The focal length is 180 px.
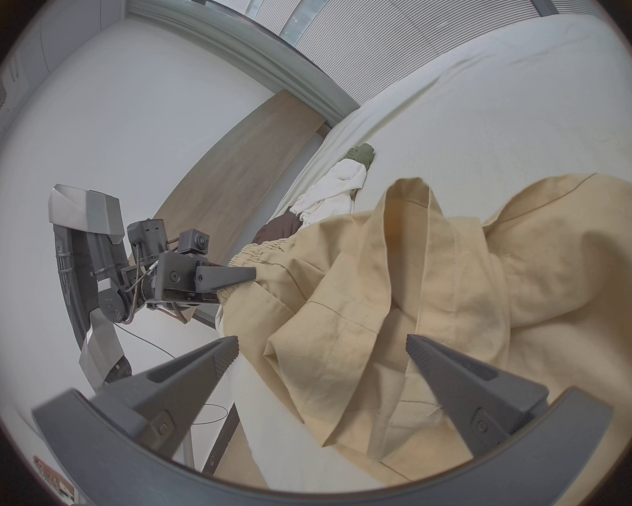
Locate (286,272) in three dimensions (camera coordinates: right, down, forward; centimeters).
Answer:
(-2.7, 1.8, 16.3)

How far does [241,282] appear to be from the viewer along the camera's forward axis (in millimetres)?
167

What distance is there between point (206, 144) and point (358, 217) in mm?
1063

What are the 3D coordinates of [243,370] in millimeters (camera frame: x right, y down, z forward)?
(-146, 235, 314)

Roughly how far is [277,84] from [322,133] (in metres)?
0.489

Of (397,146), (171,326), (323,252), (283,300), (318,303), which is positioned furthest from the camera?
(171,326)

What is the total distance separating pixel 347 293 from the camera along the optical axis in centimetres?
11.6

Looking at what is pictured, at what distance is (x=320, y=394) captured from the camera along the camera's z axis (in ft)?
0.302

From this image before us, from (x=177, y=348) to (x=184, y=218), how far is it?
1.961 feet

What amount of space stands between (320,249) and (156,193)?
0.980 m

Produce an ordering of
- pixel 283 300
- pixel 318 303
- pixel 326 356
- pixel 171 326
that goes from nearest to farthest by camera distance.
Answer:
1. pixel 326 356
2. pixel 318 303
3. pixel 283 300
4. pixel 171 326

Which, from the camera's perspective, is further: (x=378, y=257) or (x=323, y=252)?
(x=323, y=252)

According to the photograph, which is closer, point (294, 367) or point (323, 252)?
point (294, 367)

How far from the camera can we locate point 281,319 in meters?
0.147

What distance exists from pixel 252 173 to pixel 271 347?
96.3cm

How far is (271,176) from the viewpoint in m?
0.934

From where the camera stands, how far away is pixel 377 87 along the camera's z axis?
846 millimetres

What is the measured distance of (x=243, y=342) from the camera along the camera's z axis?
13.9 centimetres

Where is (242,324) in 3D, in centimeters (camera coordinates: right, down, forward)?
(-6.4, 6.2, 14.6)

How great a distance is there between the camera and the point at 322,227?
21.1cm

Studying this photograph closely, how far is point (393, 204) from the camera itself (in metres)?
0.110

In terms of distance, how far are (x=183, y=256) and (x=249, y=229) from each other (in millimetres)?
754
